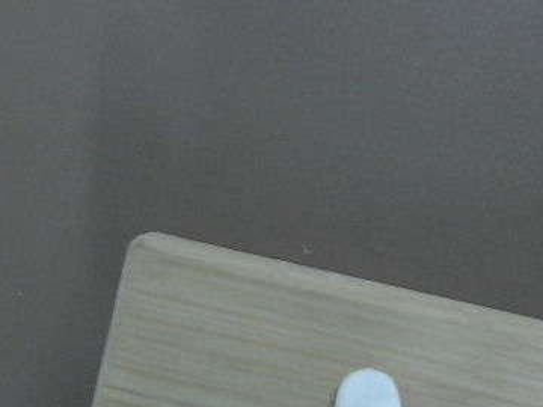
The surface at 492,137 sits 19.5 centimetres from the camera.
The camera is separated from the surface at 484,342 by 18.2 centimetres.
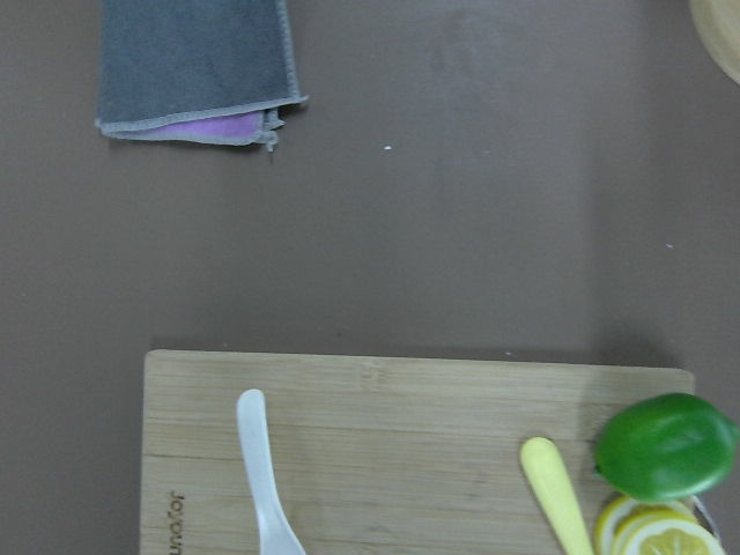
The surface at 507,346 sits 33.0 centimetres from the camera.
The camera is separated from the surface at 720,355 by 31.8 centimetres.
